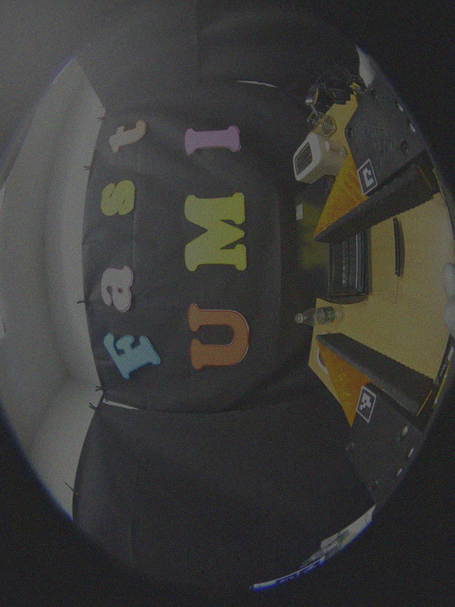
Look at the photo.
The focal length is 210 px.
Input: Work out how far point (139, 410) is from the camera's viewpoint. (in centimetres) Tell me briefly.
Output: Somewhere near 83.8 centimetres.
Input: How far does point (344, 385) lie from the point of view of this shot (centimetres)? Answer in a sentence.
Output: That's 9.4 centimetres.
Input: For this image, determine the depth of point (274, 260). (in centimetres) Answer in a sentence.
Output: That's 80.2 centimetres.
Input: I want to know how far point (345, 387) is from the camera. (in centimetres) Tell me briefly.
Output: Estimated at 9.1 centimetres.
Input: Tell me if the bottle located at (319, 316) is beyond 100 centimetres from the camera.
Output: No.
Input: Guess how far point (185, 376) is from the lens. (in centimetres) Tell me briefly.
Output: Close to 91.5 centimetres.
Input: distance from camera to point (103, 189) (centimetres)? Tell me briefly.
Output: Roughly 73.0 centimetres.
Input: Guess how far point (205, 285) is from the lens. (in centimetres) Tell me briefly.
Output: 83.9 centimetres or so.
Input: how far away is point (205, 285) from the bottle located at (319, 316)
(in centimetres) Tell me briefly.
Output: approx 52.0 centimetres
